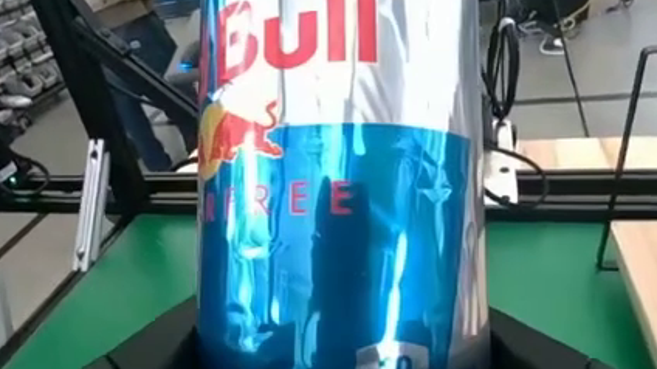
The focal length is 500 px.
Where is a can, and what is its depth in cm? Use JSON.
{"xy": [343, 329], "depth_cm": 7.4}
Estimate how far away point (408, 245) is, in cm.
7.5
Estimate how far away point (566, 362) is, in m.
0.073
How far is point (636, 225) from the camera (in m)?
0.386
